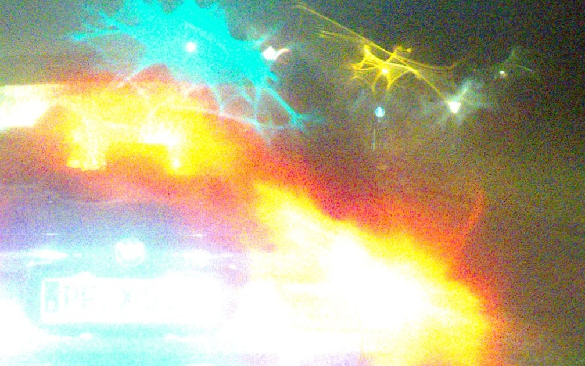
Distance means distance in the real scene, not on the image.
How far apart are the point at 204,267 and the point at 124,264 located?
0.24 meters

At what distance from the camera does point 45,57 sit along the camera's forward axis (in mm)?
5826

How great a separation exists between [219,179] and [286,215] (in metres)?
0.22

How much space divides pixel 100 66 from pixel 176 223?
570 millimetres

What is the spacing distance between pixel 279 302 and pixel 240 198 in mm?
323

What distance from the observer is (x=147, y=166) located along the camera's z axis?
5.85 metres

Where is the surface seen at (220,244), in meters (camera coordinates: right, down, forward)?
(-0.21, 0.18, 5.86)

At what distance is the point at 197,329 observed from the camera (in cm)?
581

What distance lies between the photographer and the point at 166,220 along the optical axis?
19.1ft

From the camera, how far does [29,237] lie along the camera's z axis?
5.84 metres

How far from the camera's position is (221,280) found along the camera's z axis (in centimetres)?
587

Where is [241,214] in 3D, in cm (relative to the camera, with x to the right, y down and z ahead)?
(-15, 9, 585)

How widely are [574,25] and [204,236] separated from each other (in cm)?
3589

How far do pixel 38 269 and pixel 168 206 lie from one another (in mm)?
426

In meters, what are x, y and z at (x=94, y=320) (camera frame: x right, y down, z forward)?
(-0.58, 0.40, 5.80)

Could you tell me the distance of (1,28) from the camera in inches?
229

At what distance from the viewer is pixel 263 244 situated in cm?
586

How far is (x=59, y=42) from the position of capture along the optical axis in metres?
5.83
